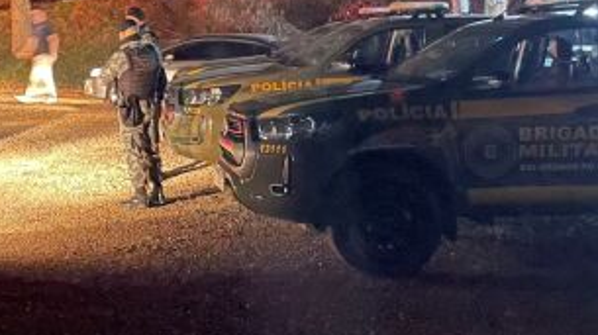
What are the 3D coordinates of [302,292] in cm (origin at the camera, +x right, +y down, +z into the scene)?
(2, 82, 746)

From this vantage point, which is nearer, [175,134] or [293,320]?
[293,320]

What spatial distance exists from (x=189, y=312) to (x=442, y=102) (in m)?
2.31

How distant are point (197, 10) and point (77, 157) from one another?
1914cm

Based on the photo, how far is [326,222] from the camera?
795 cm

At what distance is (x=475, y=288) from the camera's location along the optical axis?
301 inches

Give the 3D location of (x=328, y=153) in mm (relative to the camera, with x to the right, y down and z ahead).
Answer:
(197, -97, 7759)

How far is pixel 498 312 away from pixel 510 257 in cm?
150

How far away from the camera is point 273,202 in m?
7.91

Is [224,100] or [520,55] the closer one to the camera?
[520,55]

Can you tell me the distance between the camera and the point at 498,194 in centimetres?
786

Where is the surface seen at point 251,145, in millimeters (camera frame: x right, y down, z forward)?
(-339, -155, 7995)

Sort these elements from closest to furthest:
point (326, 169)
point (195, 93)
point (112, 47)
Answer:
1. point (326, 169)
2. point (195, 93)
3. point (112, 47)

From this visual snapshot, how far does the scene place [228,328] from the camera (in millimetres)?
6597

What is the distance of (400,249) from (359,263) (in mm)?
300

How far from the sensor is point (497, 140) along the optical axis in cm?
782

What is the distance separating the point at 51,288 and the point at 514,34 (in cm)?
372

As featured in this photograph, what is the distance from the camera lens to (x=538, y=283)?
7.85 meters

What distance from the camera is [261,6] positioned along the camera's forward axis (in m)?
32.8

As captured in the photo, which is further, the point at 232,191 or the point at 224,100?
the point at 224,100

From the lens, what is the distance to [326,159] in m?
7.76

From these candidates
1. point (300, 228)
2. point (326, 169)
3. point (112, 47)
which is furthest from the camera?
point (112, 47)

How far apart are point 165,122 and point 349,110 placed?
5.22 meters
